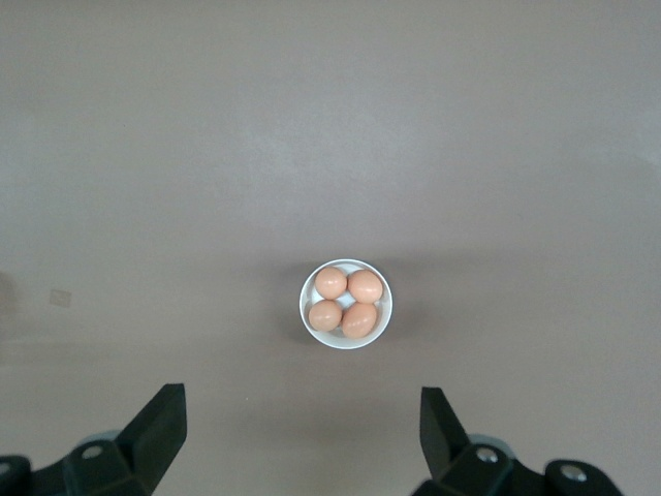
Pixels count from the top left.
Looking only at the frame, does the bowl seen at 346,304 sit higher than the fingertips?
yes

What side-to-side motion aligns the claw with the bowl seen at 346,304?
3.2 centimeters to the right

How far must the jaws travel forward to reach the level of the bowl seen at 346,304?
37.5 centimeters

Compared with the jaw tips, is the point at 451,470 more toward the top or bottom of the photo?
bottom

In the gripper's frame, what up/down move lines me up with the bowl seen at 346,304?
5.8 centimeters down

